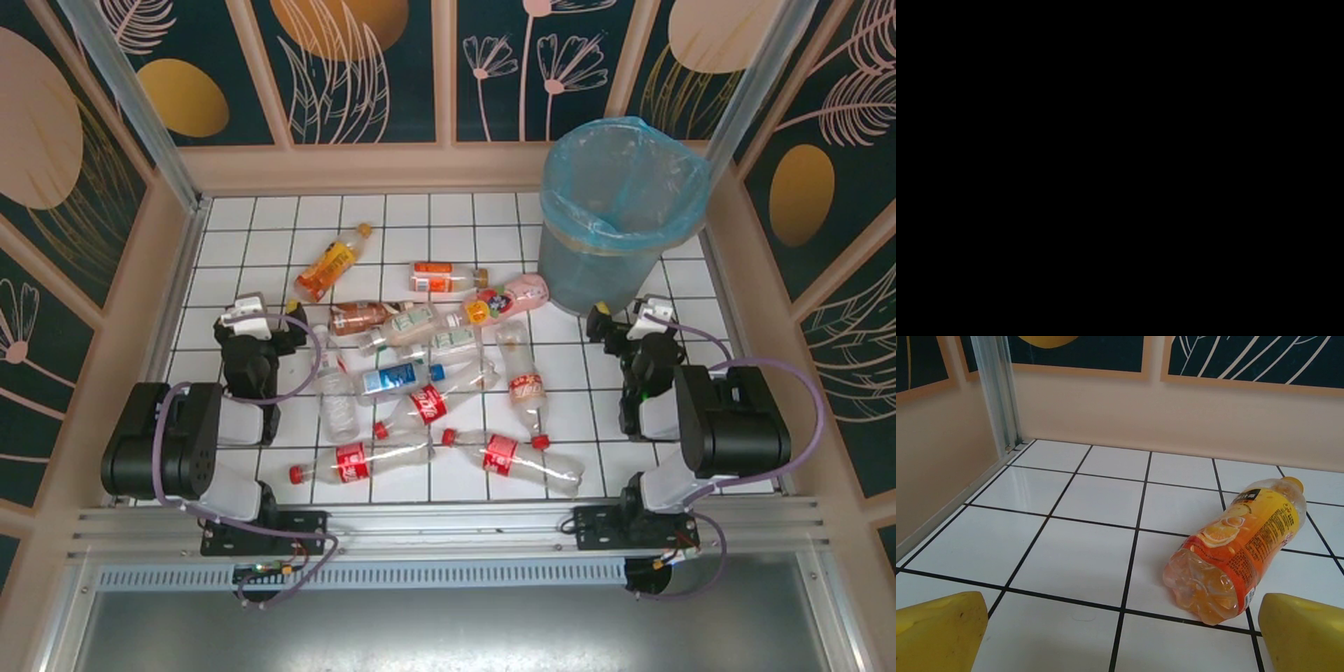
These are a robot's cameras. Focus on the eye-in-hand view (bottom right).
How far the fingers are from the orange bottle at (1239,549)?
(A) 54.9 centimetres
(B) 13.0 centimetres
(C) 26.7 centimetres
-> B
